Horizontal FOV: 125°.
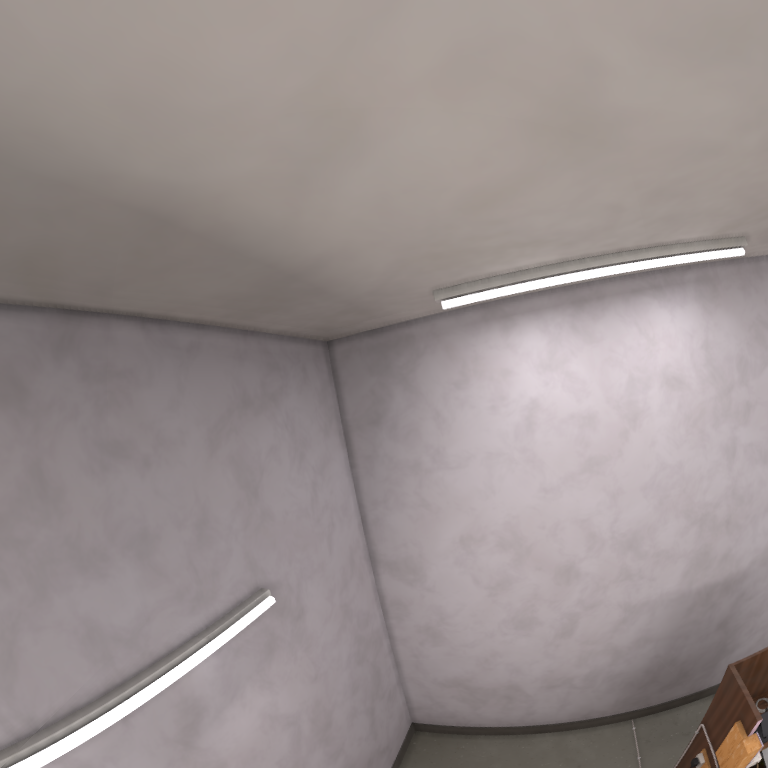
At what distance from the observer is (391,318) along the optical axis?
1410 mm

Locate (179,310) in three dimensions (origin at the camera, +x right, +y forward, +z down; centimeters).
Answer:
(-51.4, 77.0, -18.5)

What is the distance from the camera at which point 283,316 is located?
1063 mm

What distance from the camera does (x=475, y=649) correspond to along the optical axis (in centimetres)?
143.3

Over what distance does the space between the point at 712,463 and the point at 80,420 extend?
2152 millimetres

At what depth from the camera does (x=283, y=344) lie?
4.305 ft

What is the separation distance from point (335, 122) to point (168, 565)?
92.4 cm

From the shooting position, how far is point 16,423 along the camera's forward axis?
15.58 inches

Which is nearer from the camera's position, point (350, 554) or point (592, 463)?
point (592, 463)

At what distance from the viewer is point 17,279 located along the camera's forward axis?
0.345 m

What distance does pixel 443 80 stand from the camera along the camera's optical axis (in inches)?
10.22

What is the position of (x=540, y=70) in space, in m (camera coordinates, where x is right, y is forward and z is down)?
(0.163, 0.237, -0.327)

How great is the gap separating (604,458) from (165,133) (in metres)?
1.606

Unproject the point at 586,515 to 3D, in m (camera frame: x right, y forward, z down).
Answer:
(0.865, 1.261, 0.562)

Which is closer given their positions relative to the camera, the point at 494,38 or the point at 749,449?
the point at 494,38

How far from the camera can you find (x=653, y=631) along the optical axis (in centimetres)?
110.0

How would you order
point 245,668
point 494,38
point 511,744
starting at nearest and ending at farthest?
1. point 494,38
2. point 245,668
3. point 511,744

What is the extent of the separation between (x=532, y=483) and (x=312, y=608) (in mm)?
1010

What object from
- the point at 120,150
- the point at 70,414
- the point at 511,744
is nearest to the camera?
the point at 120,150

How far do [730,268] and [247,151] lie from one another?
184.7 cm

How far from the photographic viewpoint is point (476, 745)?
4.325 ft

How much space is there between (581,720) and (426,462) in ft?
6.618

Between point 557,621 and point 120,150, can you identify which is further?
point 557,621
